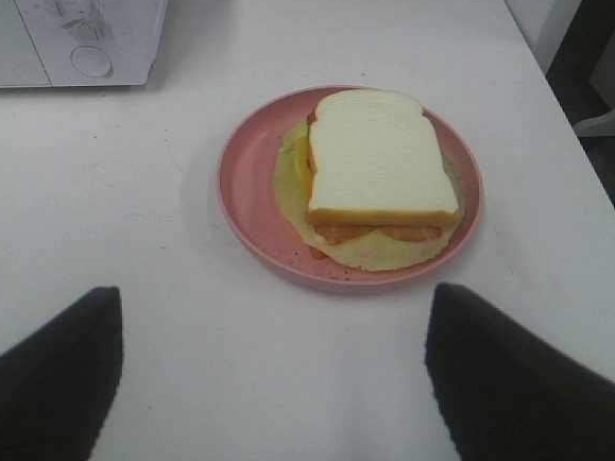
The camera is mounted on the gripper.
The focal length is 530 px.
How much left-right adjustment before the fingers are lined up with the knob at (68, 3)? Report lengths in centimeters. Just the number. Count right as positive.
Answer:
-16.0
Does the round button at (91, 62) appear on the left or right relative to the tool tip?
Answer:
left
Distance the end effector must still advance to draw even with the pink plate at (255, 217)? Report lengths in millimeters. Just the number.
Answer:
294
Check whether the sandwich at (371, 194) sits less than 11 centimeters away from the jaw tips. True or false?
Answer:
false
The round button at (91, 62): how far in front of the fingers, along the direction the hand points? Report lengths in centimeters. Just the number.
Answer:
40.7
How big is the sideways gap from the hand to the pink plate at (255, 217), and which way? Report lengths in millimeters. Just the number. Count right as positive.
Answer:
-10
